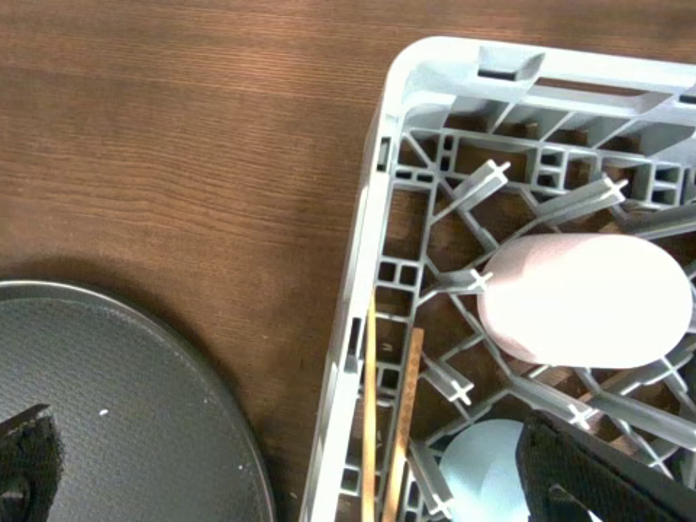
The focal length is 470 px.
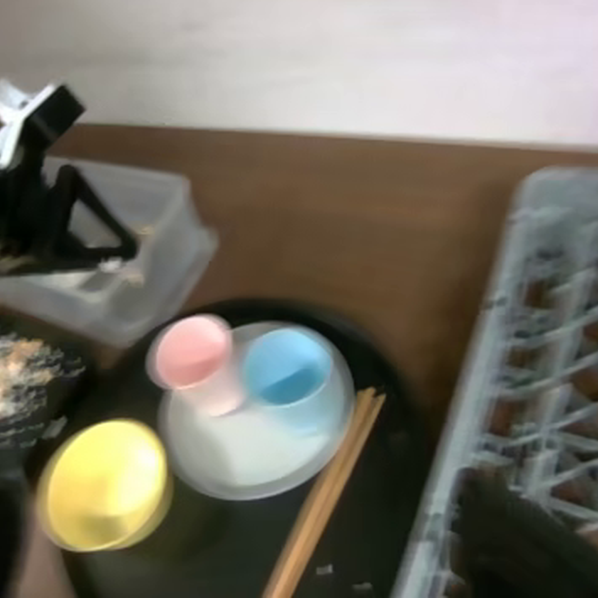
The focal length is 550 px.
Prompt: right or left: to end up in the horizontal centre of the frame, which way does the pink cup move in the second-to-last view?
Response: Left.

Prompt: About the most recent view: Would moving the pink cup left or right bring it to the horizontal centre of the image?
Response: Right.

